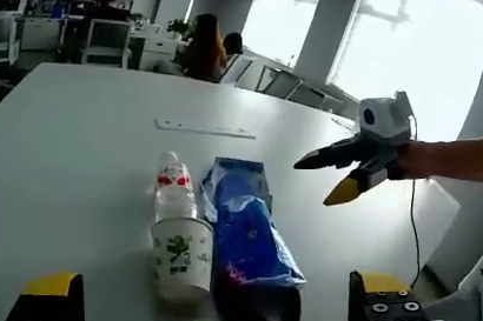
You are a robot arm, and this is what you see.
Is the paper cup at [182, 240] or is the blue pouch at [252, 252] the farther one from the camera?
blue pouch
